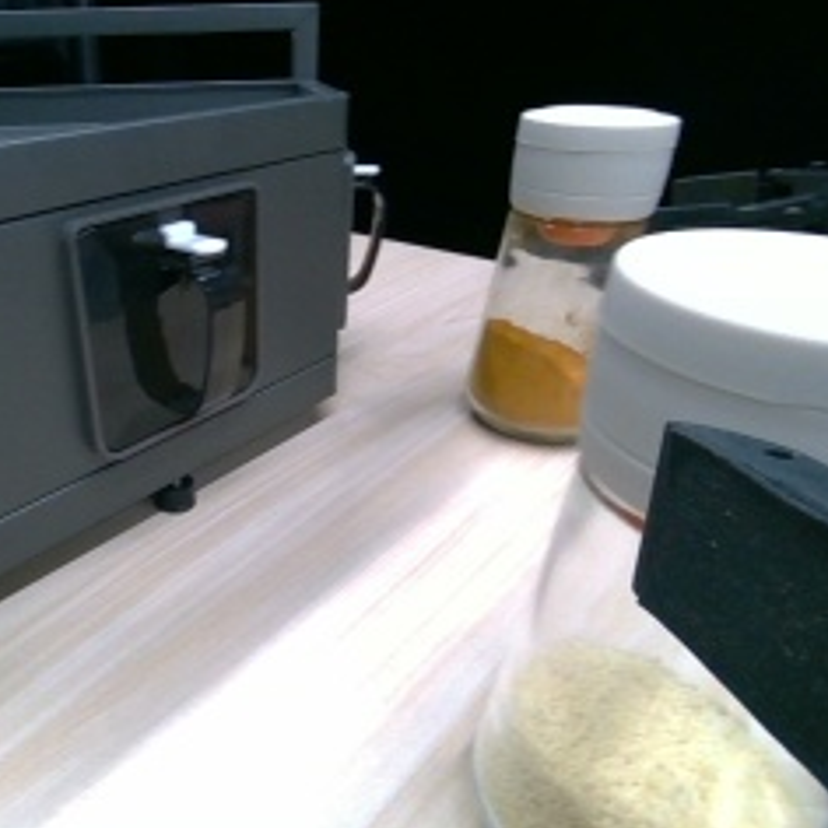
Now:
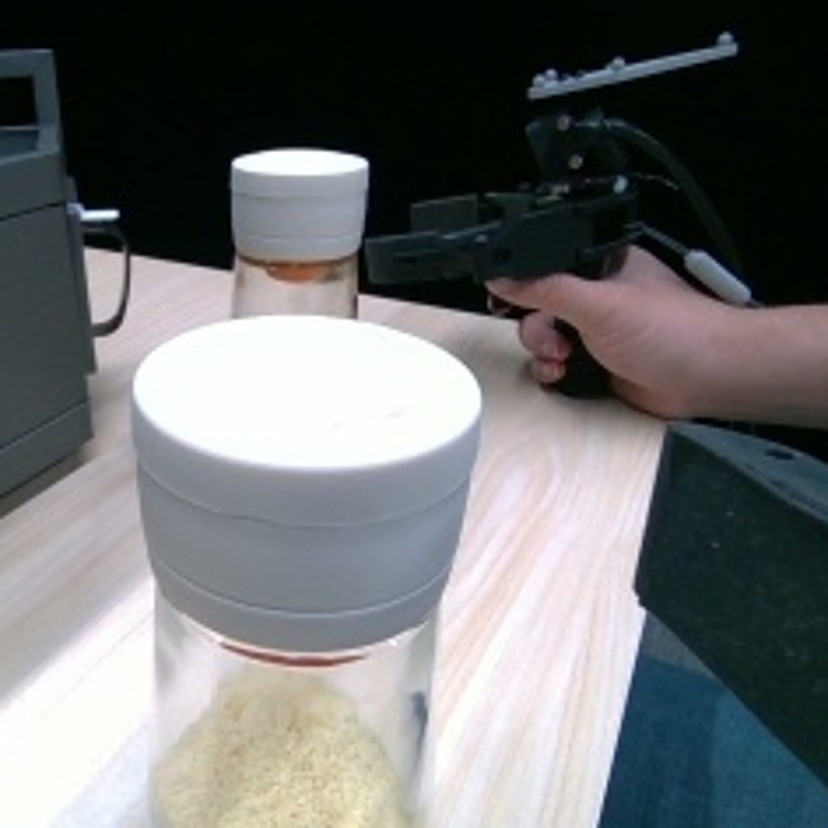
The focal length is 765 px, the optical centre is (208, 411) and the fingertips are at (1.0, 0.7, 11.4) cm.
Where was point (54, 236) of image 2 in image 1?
[331, 183]
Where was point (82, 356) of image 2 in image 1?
[337, 308]
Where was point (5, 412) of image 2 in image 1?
[271, 354]
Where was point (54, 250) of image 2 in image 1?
[329, 198]
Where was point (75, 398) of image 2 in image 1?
[326, 350]
